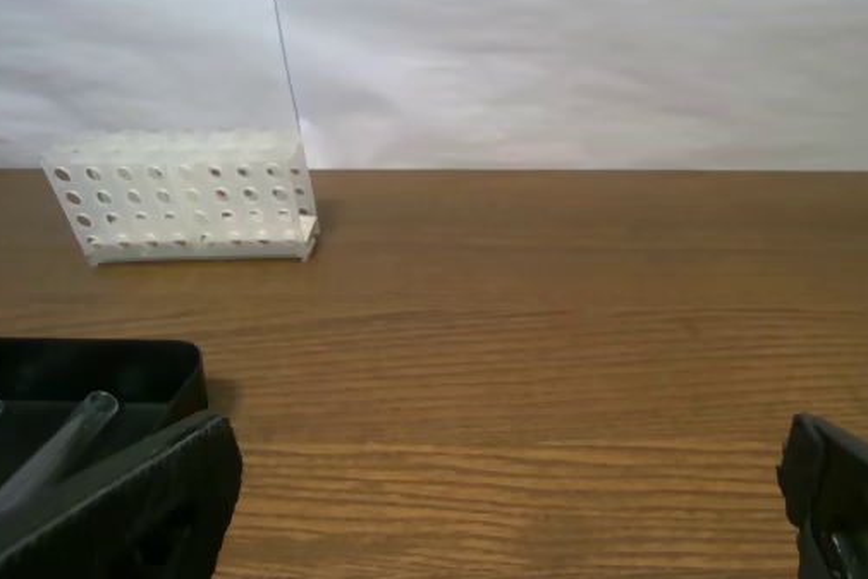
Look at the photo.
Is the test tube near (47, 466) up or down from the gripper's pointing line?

Down.

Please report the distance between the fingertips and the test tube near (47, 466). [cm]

31.4 cm.

